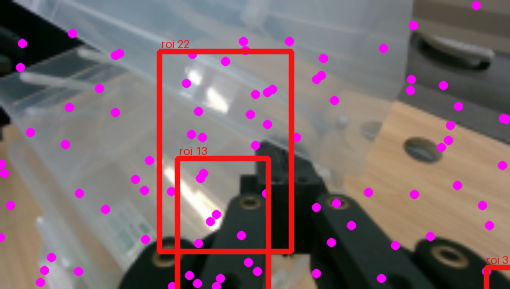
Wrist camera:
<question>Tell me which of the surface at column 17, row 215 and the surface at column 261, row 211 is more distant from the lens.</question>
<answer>The farther one is the surface at column 17, row 215.</answer>
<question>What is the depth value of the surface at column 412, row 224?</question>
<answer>It's 29.8 cm away.</answer>
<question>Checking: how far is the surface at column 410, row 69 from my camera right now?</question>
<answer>Approximately 158.0 cm.</answer>
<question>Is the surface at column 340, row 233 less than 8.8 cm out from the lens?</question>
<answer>yes</answer>
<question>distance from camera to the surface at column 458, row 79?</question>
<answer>It's roughly 147.2 cm from the lens.</answer>
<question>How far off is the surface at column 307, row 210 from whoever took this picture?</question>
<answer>It's roughly 8.2 cm from the lens.</answer>
